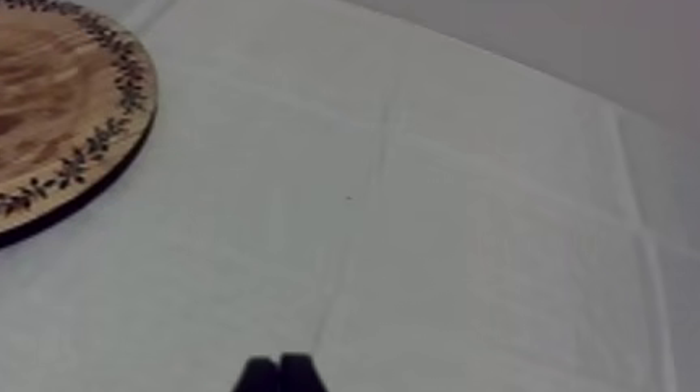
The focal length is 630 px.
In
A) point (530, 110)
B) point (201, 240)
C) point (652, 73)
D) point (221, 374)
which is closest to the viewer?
point (221, 374)

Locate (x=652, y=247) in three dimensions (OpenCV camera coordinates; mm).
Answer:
(240, 37, 457)

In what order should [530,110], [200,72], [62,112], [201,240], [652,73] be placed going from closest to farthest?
1. [201,240]
2. [62,112]
3. [200,72]
4. [530,110]
5. [652,73]

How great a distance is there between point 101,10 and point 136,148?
19.4 cm

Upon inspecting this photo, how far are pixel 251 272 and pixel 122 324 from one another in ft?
0.252

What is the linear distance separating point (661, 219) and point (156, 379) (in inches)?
16.69

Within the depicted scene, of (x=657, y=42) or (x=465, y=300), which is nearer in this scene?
(x=465, y=300)

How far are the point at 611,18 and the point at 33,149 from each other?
1.769 ft

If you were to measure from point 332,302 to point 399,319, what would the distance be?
0.125ft

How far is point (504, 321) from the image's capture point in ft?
1.188

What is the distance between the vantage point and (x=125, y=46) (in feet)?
1.457

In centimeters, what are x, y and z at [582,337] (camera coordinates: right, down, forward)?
(14.7, 8.7, 37.0)

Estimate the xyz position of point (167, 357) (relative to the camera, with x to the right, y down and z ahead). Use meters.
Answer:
(-0.085, 0.076, 0.281)

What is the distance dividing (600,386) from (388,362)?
5.37 inches

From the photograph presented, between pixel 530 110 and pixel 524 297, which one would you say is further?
pixel 530 110

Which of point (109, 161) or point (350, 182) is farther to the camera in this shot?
point (350, 182)

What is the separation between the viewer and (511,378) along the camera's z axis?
332 mm

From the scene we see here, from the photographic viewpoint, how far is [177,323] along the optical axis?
296 mm

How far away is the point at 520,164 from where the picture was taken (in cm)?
48.8

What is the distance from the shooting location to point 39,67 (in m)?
0.406

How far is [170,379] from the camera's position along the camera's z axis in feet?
0.895

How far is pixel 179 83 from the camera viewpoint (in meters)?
0.446

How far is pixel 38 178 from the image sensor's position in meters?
0.327
